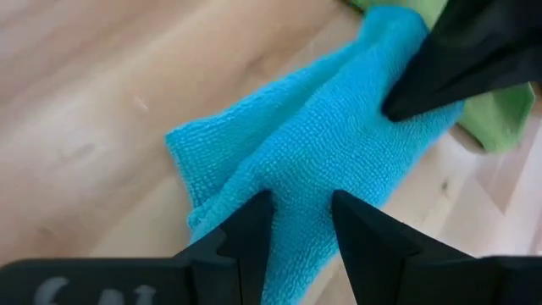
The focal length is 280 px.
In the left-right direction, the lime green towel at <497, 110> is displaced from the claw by 15 centimeters right.
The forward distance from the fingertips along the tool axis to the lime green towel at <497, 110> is 9 centimeters.
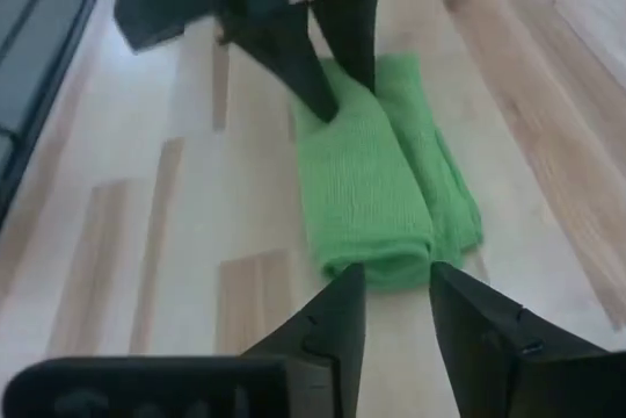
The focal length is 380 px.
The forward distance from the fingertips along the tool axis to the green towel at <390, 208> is 6 centimeters.
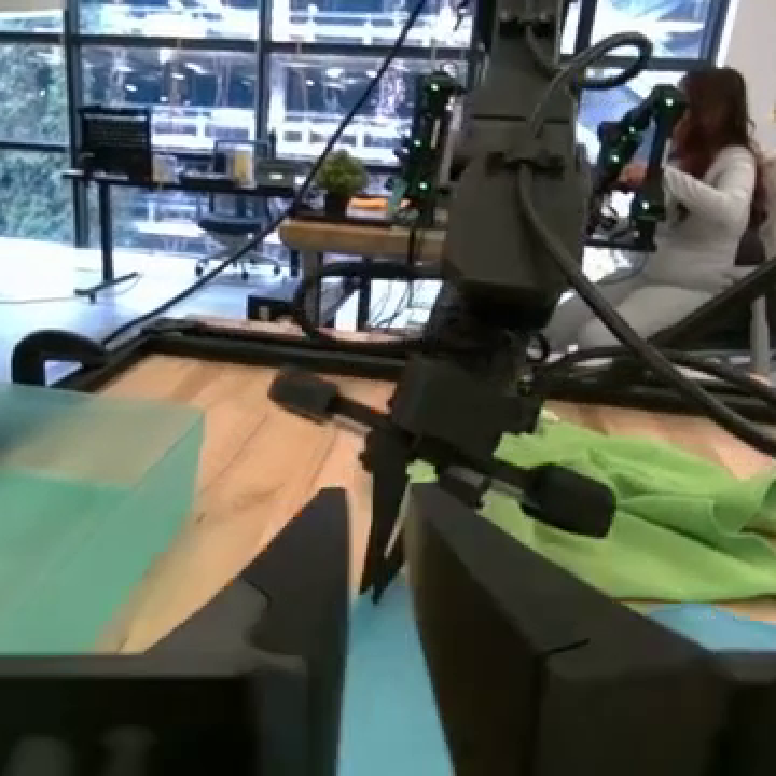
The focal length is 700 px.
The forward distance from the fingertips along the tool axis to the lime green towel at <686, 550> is 27 centimeters.
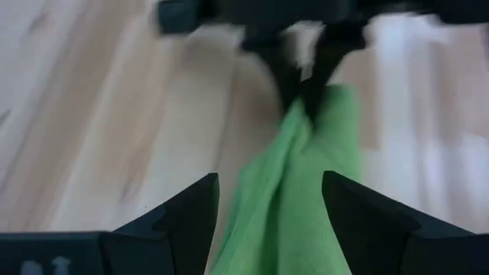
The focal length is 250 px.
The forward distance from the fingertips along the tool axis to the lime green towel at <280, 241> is 3 centimeters.
